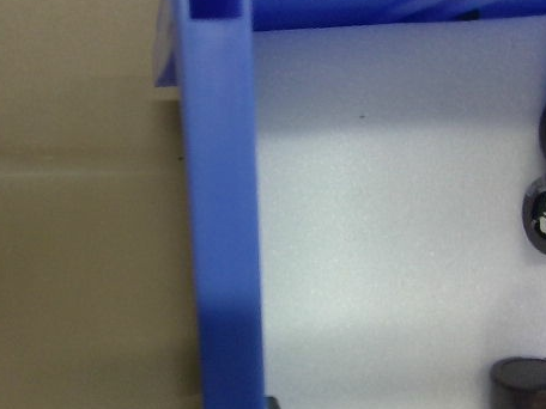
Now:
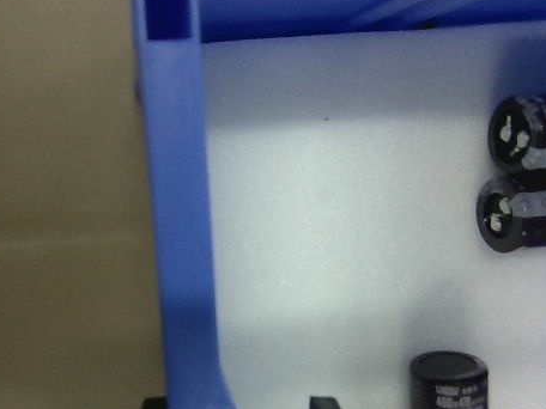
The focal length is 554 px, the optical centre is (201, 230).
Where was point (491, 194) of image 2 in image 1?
moved
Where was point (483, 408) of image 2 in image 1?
moved
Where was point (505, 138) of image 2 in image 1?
moved
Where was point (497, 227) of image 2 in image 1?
moved
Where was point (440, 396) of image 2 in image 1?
moved
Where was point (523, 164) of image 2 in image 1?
moved
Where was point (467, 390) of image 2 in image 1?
moved
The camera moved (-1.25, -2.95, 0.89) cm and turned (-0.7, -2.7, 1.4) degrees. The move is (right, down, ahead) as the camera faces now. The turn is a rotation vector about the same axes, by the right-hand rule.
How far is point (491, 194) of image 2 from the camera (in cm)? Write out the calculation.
Match in image 1: it moved, so can't triangulate
Depth ~ 22.6 cm
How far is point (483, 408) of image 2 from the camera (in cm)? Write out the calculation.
Match in image 1: it moved, so can't triangulate
Depth ~ 22.3 cm
